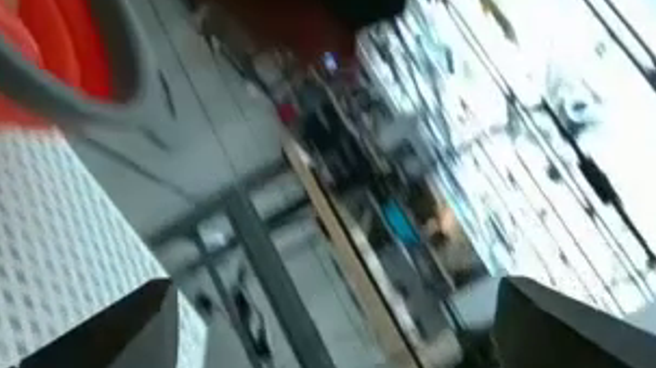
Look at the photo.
Depth-wise, which is further back, pixel (572,319) or pixel (109,156)? Reply in plain English. -> Checking pixel (572,319) against pixel (109,156), the farther from the camera turns out to be pixel (109,156).
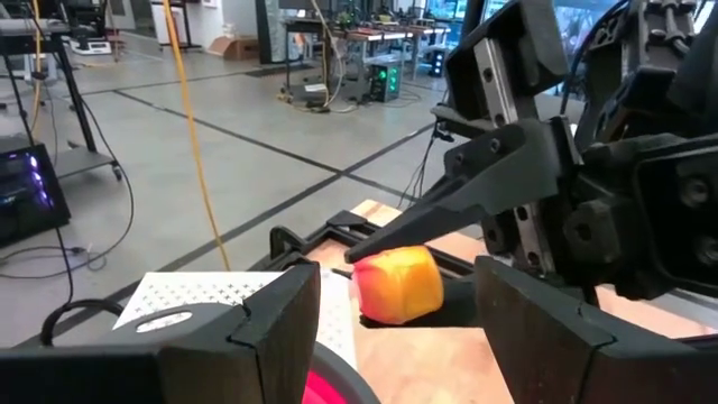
Depth-wise, which is further back, pixel (109,131) or pixel (531,285)? Reply in plain English. -> Checking pixel (109,131) against pixel (531,285), the farther from the camera turns out to be pixel (109,131).
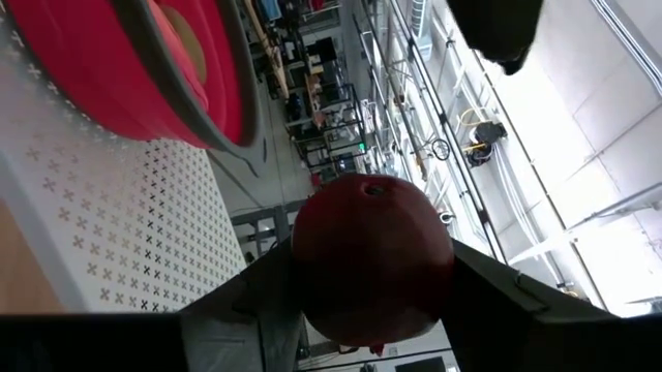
Depth-wise, which is further back, pixel (106,276) or pixel (454,124)? Reply in plain English. -> Checking pixel (106,276) against pixel (454,124), the farther from the camera turns out to be pixel (454,124).
